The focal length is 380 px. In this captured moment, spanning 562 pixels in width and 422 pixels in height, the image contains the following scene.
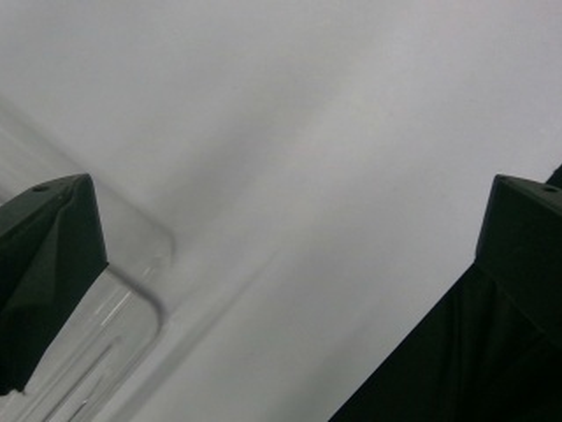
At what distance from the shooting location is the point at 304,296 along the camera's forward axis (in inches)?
7.95

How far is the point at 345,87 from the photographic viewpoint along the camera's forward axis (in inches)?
7.23

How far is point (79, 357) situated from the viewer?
180mm

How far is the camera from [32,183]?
0.524ft

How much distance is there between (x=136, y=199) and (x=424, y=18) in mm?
162

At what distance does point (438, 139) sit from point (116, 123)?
158mm

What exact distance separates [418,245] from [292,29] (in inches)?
5.11

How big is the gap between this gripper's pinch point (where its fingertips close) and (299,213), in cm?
8.4

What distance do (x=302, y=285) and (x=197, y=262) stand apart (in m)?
0.056

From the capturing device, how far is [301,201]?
0.190 meters

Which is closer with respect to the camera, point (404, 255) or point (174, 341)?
point (174, 341)

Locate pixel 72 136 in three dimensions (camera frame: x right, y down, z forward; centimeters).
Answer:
(-8.8, -3.2, 16.0)

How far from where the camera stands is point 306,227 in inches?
7.64

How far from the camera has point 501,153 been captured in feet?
0.695

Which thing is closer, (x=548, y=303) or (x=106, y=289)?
(x=548, y=303)

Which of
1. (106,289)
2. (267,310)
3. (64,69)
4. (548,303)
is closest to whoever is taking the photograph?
(548,303)

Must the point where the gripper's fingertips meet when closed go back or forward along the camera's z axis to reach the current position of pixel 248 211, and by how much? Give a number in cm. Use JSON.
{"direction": "forward", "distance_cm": 7.7}

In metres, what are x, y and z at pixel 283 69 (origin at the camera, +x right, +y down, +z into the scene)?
(0.001, -0.065, 0.175)

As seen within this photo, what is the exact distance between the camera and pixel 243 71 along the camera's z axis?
0.560 feet

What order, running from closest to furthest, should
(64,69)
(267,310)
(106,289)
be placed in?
(64,69), (106,289), (267,310)

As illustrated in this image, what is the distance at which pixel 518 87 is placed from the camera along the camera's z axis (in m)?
0.206

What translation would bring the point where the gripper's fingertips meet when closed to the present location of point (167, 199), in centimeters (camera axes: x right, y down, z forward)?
(-5.5, -0.1, 6.7)

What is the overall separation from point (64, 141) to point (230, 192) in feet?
0.244

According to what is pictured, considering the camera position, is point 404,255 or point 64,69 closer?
point 64,69

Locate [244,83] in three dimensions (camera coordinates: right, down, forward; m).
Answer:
(-0.016, -0.058, 0.172)

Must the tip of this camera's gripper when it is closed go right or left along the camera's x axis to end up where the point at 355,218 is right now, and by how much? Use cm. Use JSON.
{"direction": "right", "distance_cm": 3.6}

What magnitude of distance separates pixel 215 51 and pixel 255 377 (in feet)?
0.540
